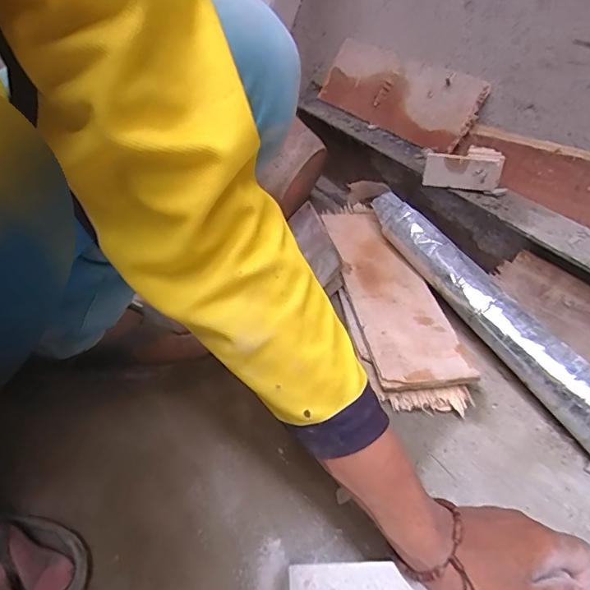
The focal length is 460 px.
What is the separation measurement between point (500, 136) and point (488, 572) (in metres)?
0.60

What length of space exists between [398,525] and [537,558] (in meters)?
0.09

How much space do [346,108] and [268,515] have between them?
709mm

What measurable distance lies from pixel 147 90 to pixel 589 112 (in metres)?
0.64

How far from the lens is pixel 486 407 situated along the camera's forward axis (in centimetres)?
56.9

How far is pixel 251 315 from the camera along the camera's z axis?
0.924ft

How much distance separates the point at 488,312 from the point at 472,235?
154mm

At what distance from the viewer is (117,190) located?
0.802 feet

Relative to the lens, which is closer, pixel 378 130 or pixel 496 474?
pixel 496 474

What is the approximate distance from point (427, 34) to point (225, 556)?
2.585 ft

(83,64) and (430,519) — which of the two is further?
(430,519)

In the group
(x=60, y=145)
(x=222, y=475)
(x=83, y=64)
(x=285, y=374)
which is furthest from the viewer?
(x=222, y=475)

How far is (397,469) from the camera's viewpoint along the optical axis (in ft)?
1.01

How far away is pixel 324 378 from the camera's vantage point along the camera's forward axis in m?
0.29

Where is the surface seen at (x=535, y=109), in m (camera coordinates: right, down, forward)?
(0.350, -0.271, 0.668)

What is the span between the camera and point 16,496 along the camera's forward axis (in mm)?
418

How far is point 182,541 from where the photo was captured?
42.7cm

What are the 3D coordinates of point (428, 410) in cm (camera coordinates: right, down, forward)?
(15.6, 13.5, 55.0)

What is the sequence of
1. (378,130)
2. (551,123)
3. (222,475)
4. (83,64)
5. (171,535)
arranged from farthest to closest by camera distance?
(378,130) > (551,123) > (222,475) > (171,535) > (83,64)

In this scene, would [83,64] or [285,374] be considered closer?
[83,64]

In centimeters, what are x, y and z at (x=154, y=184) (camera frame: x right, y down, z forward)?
(-7.3, -5.8, 23.7)

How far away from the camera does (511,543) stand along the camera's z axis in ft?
1.03

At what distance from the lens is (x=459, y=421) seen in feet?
1.79
